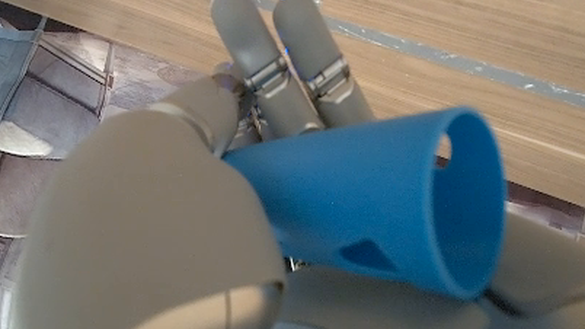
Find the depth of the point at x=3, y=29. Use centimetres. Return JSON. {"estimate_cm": 59.7}
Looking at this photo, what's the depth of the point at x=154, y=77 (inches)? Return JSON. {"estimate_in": 22.3}
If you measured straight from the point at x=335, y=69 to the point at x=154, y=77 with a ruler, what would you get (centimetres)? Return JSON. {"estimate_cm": 53.0}
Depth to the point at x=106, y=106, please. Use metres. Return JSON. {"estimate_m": 0.575}
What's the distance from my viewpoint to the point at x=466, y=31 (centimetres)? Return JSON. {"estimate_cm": 22.6}
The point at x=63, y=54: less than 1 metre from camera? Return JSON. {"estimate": true}
